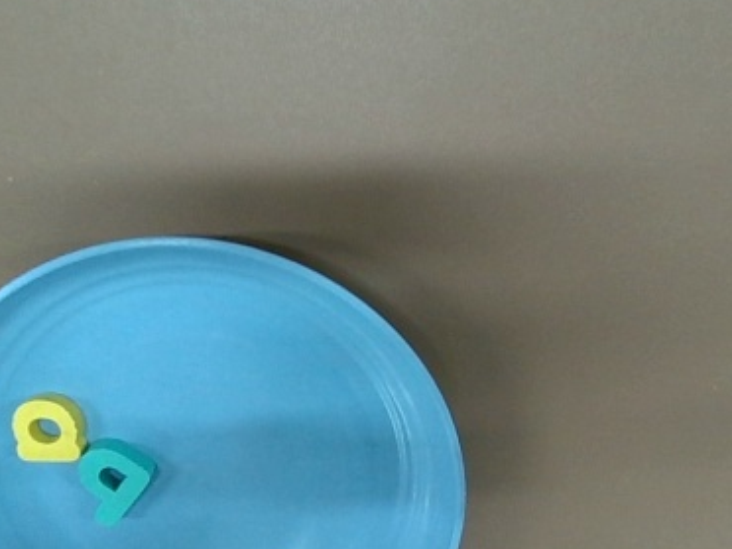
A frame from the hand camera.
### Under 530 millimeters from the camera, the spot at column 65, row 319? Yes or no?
Yes.

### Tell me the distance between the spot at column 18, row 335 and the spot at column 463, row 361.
Approx. 158 millimeters.

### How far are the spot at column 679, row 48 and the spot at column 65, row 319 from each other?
Approx. 224 millimeters.

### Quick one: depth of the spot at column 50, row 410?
Approx. 266 millimeters.

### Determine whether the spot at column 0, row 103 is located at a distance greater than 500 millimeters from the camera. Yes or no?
No.

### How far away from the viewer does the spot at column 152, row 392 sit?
Approx. 273 millimeters.

